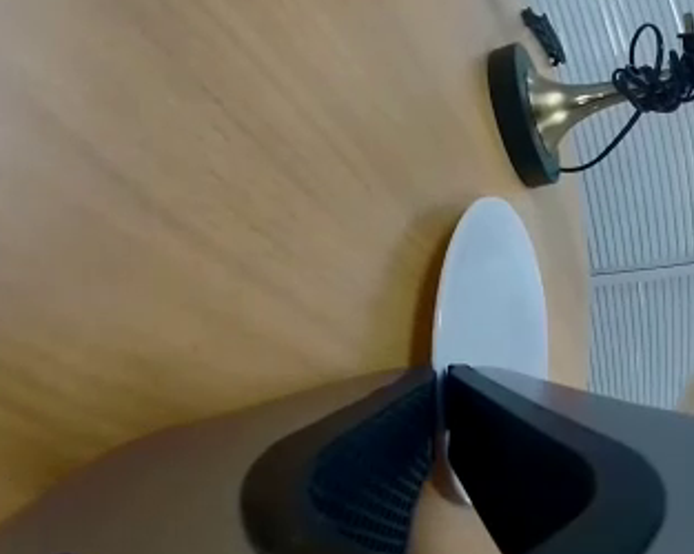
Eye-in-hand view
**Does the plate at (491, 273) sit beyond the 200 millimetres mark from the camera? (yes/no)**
no

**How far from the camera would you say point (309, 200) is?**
92 millimetres

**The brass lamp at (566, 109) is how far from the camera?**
200 millimetres

